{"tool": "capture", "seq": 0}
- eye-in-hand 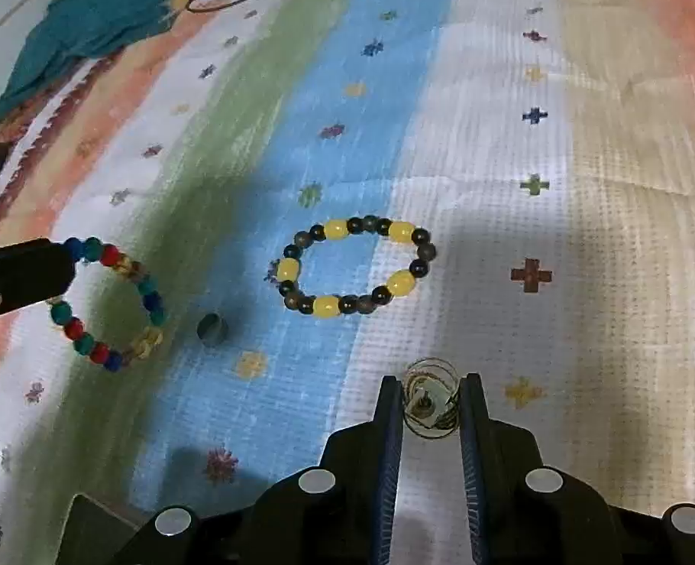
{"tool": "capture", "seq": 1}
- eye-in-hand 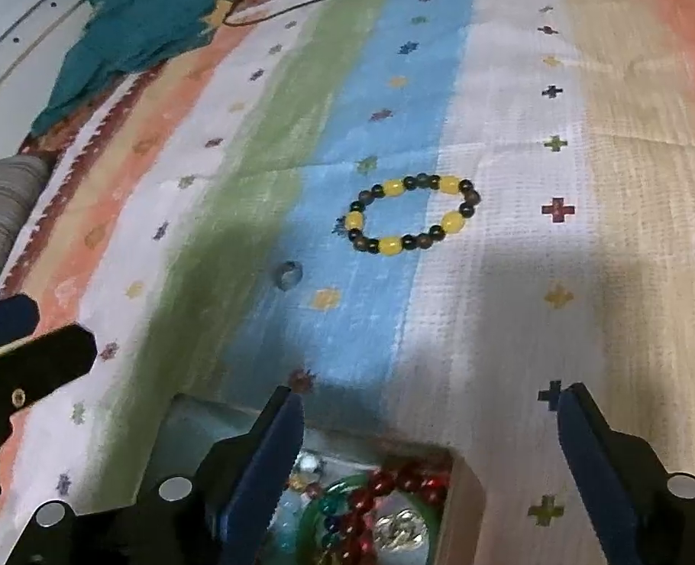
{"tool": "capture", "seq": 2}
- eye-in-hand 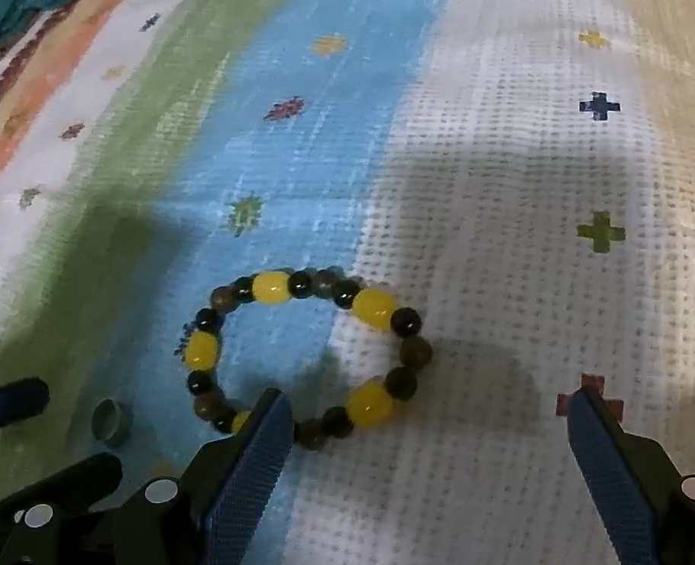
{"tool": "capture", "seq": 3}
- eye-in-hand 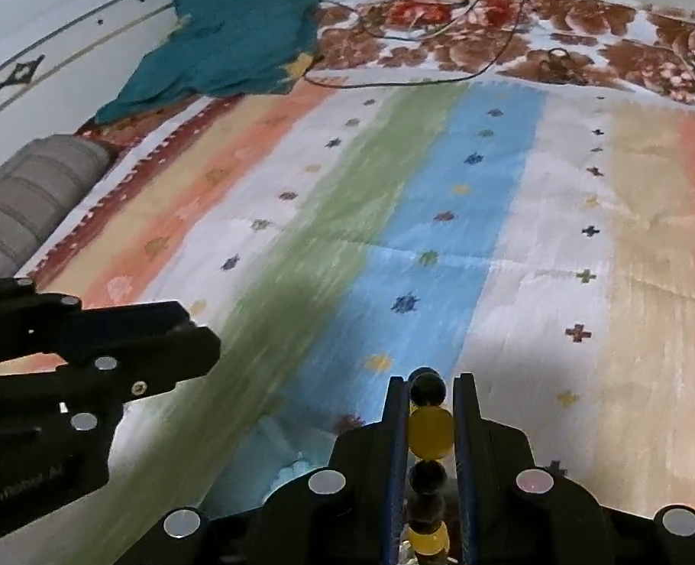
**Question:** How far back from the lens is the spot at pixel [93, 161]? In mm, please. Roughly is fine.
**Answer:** approx. 701mm

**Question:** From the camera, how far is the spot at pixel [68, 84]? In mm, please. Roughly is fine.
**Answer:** approx. 889mm

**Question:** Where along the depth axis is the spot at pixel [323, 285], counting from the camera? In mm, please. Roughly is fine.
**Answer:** approx. 423mm

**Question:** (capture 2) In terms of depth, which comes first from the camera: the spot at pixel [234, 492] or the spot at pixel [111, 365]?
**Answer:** the spot at pixel [234, 492]

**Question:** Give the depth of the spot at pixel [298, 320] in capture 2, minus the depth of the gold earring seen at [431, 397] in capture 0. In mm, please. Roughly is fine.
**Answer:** 41mm

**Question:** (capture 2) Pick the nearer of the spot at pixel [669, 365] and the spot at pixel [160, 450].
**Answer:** the spot at pixel [669, 365]

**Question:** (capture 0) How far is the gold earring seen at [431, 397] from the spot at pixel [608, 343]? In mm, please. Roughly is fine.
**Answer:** approx. 116mm

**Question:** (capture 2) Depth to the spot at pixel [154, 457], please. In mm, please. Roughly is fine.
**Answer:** approx. 162mm

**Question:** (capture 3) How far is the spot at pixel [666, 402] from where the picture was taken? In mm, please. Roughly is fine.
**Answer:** approx. 262mm

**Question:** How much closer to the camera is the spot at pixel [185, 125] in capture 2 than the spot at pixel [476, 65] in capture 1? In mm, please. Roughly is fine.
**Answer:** 130mm

